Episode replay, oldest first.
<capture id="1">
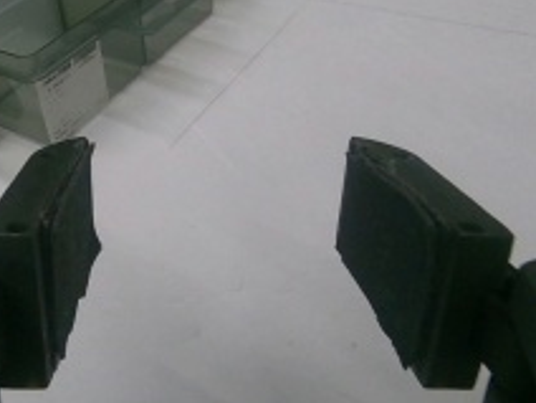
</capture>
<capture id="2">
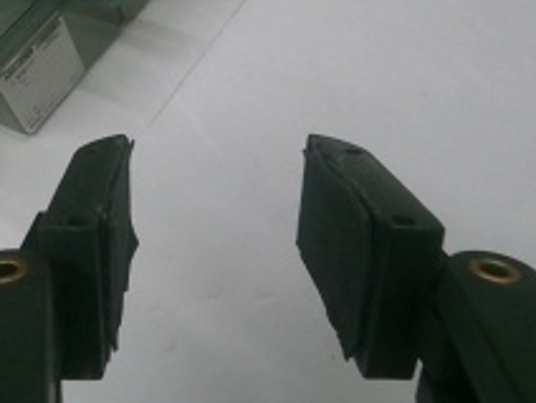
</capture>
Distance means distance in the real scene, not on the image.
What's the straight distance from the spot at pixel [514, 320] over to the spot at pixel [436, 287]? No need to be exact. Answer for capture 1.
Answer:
10 millimeters
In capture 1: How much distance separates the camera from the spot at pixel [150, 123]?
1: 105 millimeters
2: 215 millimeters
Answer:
2: 215 millimeters
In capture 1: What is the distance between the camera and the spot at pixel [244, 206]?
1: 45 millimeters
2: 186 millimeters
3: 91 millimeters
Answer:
2: 186 millimeters
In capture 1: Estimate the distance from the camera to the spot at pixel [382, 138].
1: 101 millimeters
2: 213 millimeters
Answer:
2: 213 millimeters
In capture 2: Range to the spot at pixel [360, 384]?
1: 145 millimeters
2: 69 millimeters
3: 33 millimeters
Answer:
1: 145 millimeters
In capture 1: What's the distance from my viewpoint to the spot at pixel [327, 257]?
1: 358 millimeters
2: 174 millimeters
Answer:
2: 174 millimeters
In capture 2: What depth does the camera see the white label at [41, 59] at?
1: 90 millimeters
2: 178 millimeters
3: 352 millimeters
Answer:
2: 178 millimeters
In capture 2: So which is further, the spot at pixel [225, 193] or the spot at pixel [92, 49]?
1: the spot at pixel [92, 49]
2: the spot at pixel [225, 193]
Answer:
1: the spot at pixel [92, 49]
